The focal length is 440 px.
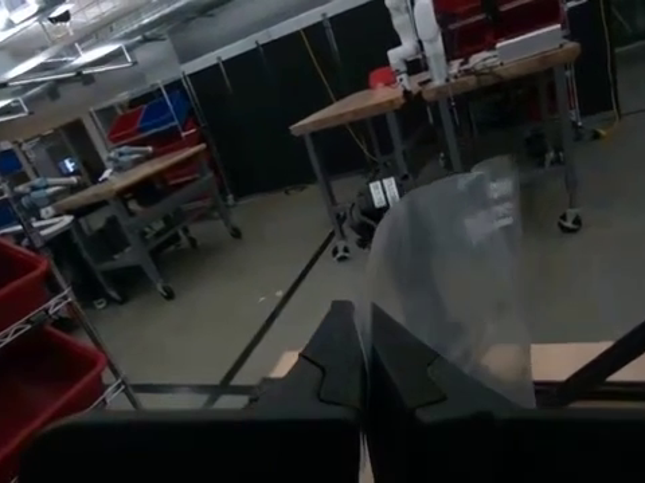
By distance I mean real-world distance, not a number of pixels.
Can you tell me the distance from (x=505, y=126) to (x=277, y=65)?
8.584ft

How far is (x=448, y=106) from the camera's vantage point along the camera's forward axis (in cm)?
238.7

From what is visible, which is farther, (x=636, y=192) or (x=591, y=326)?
(x=636, y=192)

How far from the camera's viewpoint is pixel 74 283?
378.0 centimetres

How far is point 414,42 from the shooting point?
2456 millimetres

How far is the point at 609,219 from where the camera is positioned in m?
2.49

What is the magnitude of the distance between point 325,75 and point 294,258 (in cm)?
231.8

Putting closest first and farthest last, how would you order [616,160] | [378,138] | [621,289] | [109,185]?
[621,289]
[616,160]
[109,185]
[378,138]

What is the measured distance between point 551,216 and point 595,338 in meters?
1.22

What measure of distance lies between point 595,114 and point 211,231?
4.21 m

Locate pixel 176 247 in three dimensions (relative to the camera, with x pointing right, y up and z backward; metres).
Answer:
(-1.644, -0.069, -4.901)

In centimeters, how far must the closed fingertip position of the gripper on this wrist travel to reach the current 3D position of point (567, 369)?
72.0

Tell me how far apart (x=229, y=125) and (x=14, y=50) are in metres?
2.80

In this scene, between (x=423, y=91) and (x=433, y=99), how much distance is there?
0.07 meters

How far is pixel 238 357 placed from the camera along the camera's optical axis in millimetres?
2468

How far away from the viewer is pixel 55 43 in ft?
17.39

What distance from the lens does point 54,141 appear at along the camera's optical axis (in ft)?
15.54

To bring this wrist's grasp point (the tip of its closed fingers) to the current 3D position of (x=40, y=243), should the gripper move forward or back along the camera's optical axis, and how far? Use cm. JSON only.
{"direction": "forward", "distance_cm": 111.0}

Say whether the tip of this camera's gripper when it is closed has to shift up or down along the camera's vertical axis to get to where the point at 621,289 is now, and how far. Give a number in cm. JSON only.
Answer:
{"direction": "down", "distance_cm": 19.2}

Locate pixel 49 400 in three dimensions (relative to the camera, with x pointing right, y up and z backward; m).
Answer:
(-0.782, -0.456, -1.228)

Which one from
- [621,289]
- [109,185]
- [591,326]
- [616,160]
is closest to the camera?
[591,326]

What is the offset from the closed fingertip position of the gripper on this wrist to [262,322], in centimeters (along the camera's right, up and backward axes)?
(-38.7, -49.3, -263.5)

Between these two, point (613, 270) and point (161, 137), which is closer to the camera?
point (613, 270)

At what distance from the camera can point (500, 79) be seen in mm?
2206

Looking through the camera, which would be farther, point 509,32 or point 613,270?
point 509,32

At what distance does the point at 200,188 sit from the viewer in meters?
4.28

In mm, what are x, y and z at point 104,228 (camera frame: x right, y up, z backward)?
(-1947, 113, -3862)
